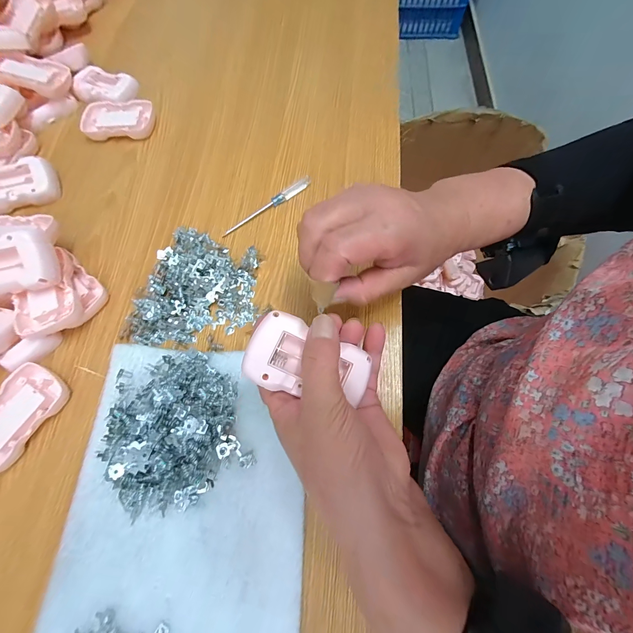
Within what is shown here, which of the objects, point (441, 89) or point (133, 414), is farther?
point (441, 89)

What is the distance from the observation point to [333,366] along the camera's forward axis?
18.5 centimetres

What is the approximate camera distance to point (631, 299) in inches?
7.43

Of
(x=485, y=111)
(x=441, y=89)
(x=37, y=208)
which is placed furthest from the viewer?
(x=441, y=89)

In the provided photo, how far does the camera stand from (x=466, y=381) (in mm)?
330

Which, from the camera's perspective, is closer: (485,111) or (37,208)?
(37,208)

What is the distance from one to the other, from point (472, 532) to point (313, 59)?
1.124 metres

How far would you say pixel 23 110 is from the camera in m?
0.404

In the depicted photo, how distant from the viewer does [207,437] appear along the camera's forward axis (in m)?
0.246

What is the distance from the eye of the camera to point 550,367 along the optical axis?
22.7 centimetres

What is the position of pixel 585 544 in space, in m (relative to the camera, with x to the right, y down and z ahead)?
(0.156, 0.132, 0.178)

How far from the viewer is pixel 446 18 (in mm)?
1535

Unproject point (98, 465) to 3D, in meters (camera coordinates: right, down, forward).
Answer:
(-0.180, 0.123, 0.252)

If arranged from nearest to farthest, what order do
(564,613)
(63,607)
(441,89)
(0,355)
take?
(564,613)
(63,607)
(0,355)
(441,89)

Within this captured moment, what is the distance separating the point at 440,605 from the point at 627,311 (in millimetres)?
206

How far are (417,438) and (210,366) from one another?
13.39 inches

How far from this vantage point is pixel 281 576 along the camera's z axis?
23.0cm

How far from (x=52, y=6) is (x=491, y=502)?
83.1cm

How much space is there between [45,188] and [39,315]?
0.582 ft

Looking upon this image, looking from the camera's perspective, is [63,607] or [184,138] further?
[184,138]

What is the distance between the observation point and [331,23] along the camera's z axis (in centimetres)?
84.0

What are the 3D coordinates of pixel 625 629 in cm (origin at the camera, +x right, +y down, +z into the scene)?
(14.3, 14.5, 14.2)

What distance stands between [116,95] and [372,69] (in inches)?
36.41
